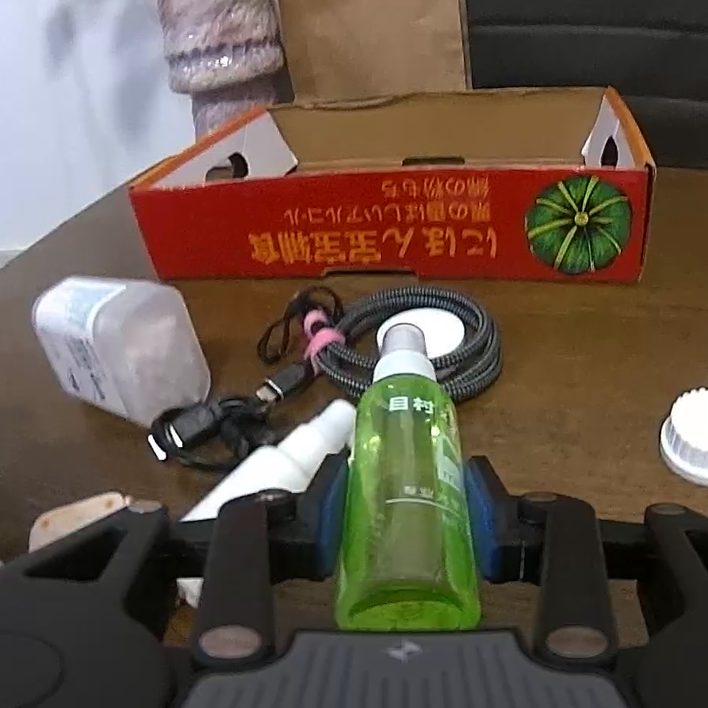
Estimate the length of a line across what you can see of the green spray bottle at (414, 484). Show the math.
True size ≈ 2.5 cm
Edge pixels: (347, 484), (464, 484)
Size in the image = 464 − 347 = 117 px
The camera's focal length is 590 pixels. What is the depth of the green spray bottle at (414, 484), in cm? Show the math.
Distance from the camera = focal length × true size / size in the image = 590 × 2.5 / 117 = 12.6 cm
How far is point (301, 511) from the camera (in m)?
0.10
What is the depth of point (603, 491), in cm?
20.5
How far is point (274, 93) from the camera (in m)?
0.63
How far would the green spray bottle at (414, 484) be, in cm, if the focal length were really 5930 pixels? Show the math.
Distance from the camera = focal length × true size / size in the image = 5930 × 2.5 / 117 = 126.7 cm
